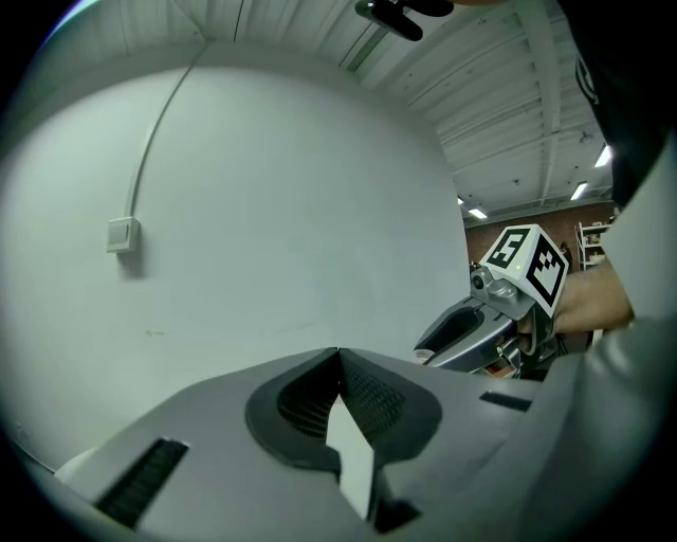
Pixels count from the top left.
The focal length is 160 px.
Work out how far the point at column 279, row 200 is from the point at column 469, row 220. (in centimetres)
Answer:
552.6
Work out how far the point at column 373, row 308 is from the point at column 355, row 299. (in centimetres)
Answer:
9.6
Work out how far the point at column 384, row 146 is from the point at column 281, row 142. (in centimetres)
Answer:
55.8
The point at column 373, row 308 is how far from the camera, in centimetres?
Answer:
61.2
